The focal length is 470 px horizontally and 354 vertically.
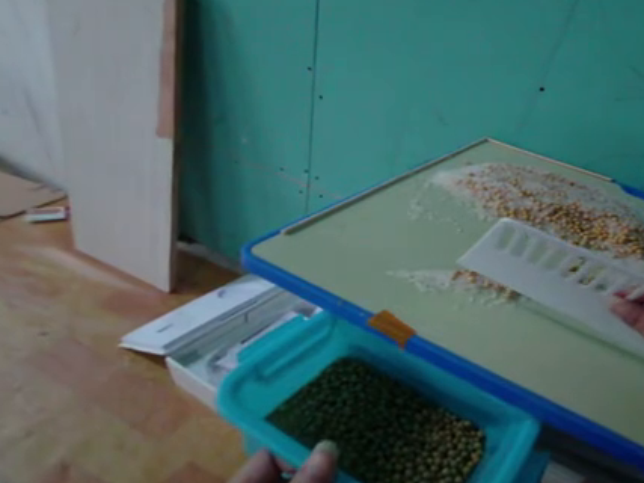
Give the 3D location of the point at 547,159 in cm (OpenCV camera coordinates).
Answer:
(31.2, -15.2, 59.9)

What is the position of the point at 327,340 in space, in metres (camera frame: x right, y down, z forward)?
(0.010, 0.108, 0.423)

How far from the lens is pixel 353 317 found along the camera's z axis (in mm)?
375

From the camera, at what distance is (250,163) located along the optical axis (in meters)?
1.180

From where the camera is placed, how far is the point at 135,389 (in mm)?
1190

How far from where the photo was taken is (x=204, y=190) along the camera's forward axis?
1.382 m

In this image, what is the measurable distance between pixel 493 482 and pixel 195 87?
3.645ft

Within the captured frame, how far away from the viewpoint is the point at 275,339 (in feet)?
1.195

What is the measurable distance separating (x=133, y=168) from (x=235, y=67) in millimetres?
409

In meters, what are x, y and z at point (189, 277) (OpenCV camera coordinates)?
(-0.312, 0.115, 1.393)

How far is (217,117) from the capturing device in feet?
3.751

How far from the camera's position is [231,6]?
86.8 cm

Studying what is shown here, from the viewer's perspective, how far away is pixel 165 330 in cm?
123.3

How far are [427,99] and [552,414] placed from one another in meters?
0.599

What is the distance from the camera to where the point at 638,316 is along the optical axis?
0.811ft
